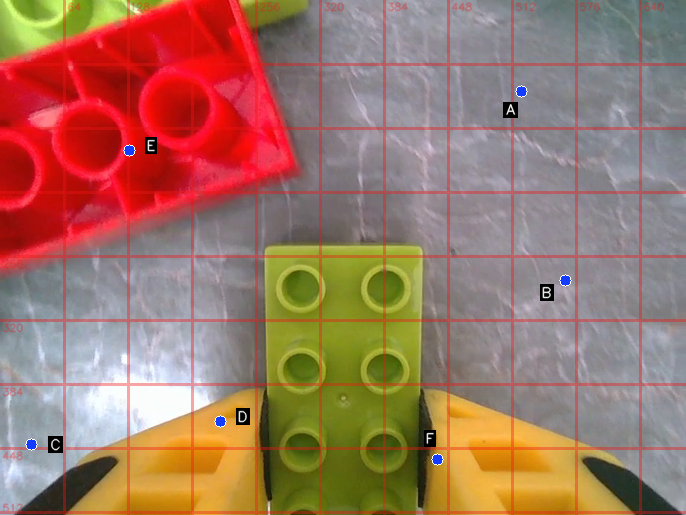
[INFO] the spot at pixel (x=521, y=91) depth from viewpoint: 9.2 cm
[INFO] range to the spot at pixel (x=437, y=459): 7.4 cm
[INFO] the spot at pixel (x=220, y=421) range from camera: 7.5 cm
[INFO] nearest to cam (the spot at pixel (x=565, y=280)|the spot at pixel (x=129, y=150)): the spot at pixel (x=129, y=150)
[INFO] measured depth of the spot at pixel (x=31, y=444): 9.8 cm
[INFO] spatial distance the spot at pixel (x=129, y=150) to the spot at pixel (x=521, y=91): 8.1 cm
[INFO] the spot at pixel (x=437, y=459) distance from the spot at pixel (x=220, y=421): 4.0 cm
